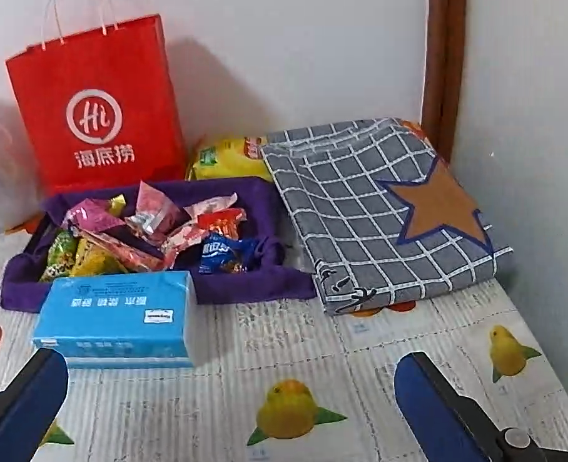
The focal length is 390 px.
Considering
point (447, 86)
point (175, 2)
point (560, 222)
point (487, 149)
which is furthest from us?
point (447, 86)

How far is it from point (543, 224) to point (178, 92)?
24.15 inches

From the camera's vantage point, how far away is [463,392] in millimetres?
320

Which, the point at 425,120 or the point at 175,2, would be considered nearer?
the point at 175,2

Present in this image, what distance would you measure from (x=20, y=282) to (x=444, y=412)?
0.48 meters

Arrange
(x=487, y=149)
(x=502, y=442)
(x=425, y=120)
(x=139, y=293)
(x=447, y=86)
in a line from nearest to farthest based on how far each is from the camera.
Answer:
(x=502, y=442)
(x=139, y=293)
(x=487, y=149)
(x=447, y=86)
(x=425, y=120)

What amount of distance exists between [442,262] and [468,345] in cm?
10.8

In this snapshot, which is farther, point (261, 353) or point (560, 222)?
point (560, 222)

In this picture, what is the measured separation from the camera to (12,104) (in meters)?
0.53

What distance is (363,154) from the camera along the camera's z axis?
1.929 feet

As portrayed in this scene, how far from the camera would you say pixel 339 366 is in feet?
1.16

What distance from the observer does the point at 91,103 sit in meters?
0.47

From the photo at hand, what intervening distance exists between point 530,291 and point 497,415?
0.948 feet

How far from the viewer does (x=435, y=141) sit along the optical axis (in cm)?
70.9

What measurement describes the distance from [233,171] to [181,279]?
254mm

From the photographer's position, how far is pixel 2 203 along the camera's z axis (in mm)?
488

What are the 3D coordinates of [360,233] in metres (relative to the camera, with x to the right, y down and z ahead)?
(0.095, 0.002, 0.471)

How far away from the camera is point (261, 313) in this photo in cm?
40.6

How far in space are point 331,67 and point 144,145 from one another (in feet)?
1.13

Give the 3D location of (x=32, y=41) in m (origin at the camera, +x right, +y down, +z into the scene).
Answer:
(-0.405, -0.325, 0.483)

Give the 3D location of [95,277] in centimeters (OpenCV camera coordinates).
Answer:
(-19.2, 4.8, 36.0)

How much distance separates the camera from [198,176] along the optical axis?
1.881 feet

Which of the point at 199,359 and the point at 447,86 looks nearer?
the point at 199,359
